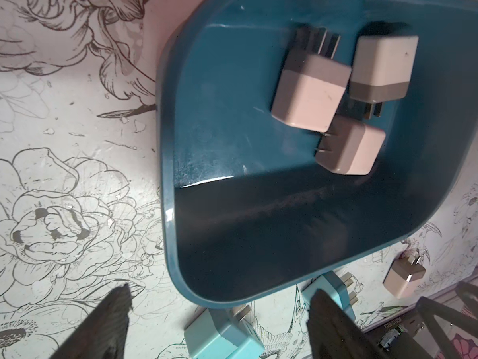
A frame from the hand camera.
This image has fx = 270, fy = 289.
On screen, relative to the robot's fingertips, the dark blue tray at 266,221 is higher.
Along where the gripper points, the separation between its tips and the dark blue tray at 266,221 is 110 millimeters.
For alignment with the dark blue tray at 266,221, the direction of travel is right.
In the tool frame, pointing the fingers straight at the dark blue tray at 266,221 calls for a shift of 37 millimeters to the right and 57 millimeters down.
